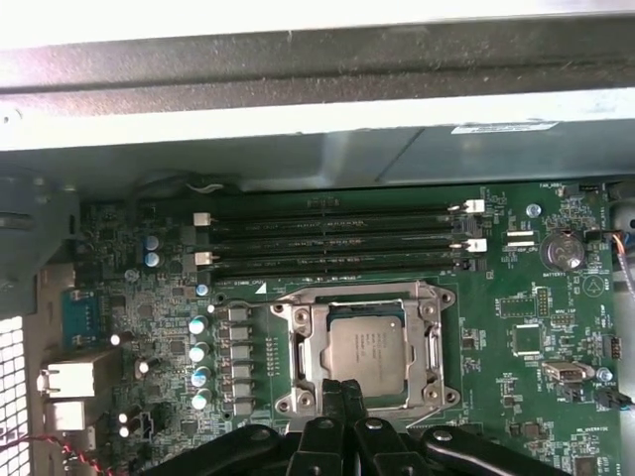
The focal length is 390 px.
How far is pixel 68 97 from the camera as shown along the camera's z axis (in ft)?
0.23

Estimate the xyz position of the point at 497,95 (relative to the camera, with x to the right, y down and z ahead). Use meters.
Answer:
(0.033, -0.027, 0.071)

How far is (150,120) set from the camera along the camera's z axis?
0.07 metres

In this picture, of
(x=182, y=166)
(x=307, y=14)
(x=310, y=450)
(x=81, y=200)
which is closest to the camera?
(x=307, y=14)

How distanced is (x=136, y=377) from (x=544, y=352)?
0.23 m

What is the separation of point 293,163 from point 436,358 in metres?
0.13

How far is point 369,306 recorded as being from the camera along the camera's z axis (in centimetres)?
21.6

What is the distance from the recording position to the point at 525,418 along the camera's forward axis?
8.65 inches

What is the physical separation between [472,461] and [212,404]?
162mm

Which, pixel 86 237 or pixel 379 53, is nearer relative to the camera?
pixel 379 53

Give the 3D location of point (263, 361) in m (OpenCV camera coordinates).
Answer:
(-0.030, 0.066, 0.219)

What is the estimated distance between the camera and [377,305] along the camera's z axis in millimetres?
216

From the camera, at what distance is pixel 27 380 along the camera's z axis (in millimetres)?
183

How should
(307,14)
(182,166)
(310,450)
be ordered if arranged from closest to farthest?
(307,14)
(310,450)
(182,166)

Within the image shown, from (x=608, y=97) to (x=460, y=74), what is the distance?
1.10 inches

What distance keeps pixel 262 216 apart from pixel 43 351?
0.13 meters

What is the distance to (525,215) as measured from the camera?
0.725 ft

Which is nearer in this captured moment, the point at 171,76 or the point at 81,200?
the point at 171,76

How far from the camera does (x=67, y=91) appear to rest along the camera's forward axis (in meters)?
0.07

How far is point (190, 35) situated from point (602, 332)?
0.25m

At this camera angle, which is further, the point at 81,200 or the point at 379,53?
the point at 81,200

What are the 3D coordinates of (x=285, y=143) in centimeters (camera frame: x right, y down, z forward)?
(-1.2, -3.7, 14.6)

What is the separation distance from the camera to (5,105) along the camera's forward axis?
7.1cm
